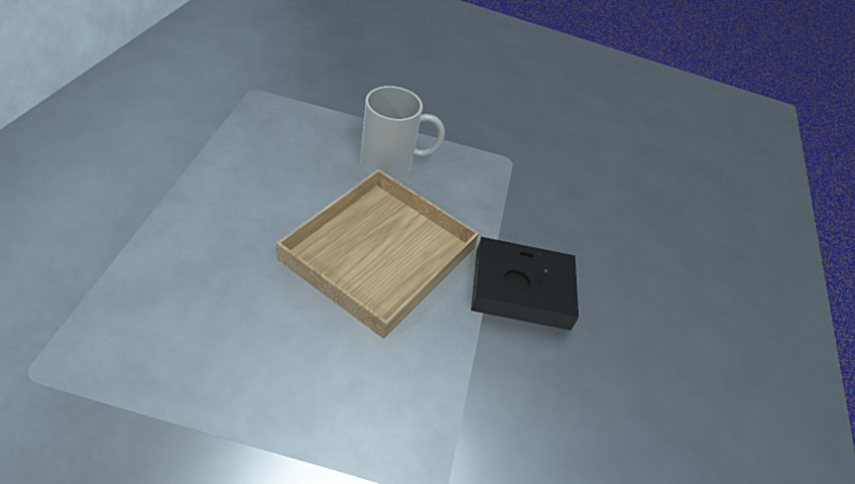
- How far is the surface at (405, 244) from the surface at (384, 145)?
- Approximately 13.5 centimetres
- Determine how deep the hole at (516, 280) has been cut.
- Approximately 0.7 centimetres
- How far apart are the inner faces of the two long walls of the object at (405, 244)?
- Approximately 15.6 centimetres
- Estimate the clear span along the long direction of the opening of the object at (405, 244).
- Approximately 17.6 centimetres
